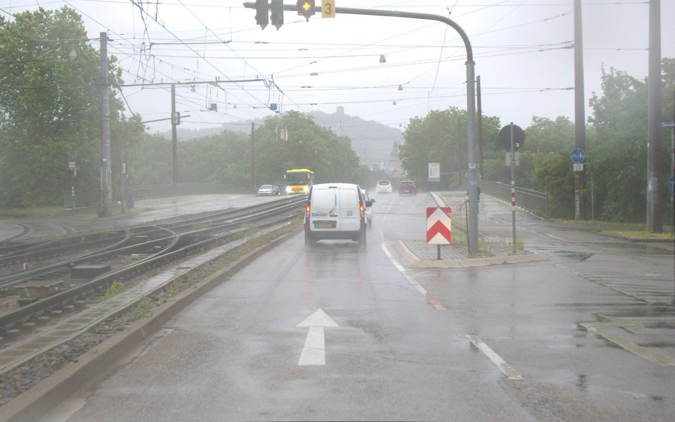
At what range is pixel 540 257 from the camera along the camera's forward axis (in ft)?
86.8

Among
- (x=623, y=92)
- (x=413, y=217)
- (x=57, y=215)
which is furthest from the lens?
(x=57, y=215)

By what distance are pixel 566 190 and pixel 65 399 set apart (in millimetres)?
47172

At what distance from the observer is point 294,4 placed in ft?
85.8

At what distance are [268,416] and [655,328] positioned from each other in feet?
23.2

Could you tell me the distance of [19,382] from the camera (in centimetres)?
853

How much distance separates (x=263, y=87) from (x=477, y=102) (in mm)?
4946

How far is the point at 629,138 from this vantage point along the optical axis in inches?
1832

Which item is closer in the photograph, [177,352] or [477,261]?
[177,352]

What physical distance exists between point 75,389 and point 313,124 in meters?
16.5

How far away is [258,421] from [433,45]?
56.4ft

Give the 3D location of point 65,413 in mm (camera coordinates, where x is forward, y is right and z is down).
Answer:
(8322, -1861, 1415)

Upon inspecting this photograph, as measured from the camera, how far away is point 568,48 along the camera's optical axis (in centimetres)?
2414

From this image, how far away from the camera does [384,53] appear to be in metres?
24.6

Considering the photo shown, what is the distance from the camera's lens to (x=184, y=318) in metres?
14.5

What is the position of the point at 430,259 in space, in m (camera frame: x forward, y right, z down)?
(24.71, 1.96, 1.08)

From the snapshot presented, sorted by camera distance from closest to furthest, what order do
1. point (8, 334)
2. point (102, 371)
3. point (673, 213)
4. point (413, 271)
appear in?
point (102, 371)
point (8, 334)
point (413, 271)
point (673, 213)

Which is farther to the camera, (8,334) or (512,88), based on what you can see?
(512,88)

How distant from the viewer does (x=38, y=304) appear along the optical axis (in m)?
14.6

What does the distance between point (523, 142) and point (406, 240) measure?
4.31 meters

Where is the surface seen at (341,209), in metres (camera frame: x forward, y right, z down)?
(33.01, 0.18, 0.07)

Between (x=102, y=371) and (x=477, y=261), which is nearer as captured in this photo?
(x=102, y=371)

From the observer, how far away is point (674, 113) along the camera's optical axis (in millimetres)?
45647
